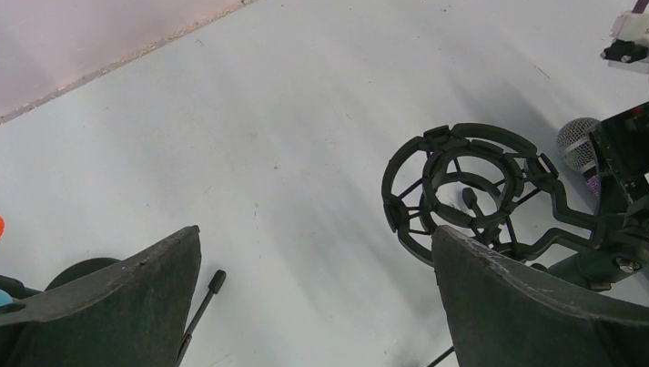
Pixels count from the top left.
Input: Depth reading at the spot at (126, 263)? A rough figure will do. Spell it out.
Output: Ten centimetres
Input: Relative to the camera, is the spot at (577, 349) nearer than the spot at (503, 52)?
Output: Yes
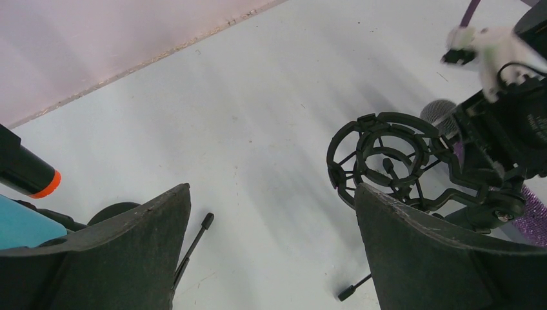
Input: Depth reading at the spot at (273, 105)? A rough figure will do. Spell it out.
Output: Forty-six centimetres
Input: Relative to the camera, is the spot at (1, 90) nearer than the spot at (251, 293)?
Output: No
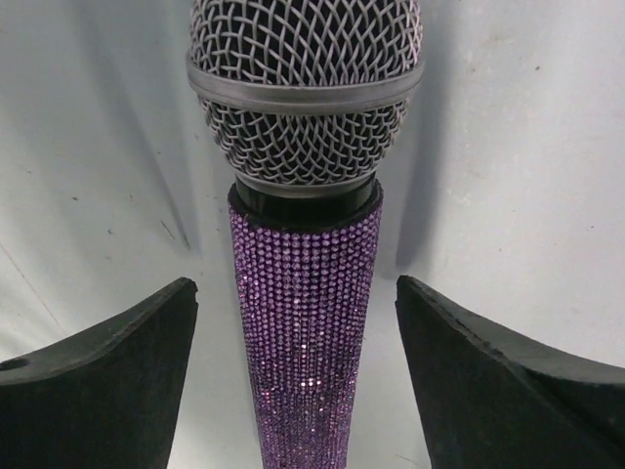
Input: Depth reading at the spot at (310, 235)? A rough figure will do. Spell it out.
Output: Ten centimetres
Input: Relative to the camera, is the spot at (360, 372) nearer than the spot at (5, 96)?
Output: No
